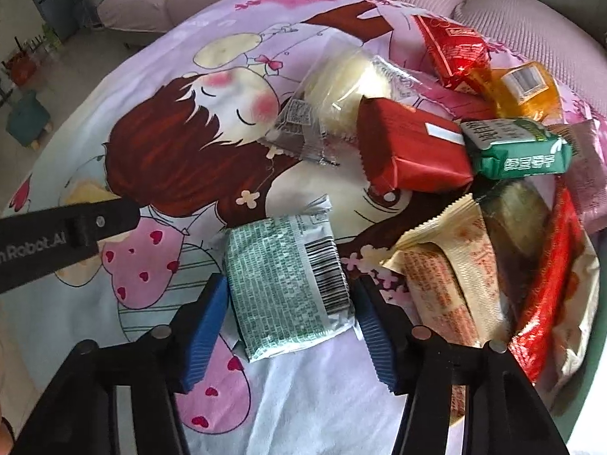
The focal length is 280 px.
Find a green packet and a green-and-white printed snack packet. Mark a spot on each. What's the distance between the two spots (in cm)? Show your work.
Green packet: pixel (518, 147), depth ≈ 10.8 cm
Green-and-white printed snack packet: pixel (284, 271), depth ≈ 11.4 cm
Difference across the image ≈ 14.0 cm
Depth difference = 11.4 - 10.8 = 0.6 cm
Distance = sqrt(difference across the image^2 + depth difference^2) = sqrt(14.0^2 + 0.6^2) = 14.0 cm
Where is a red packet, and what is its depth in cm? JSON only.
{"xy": [411, 148], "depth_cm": 11.9}
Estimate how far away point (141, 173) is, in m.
0.177
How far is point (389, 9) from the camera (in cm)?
25.5
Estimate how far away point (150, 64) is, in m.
0.247
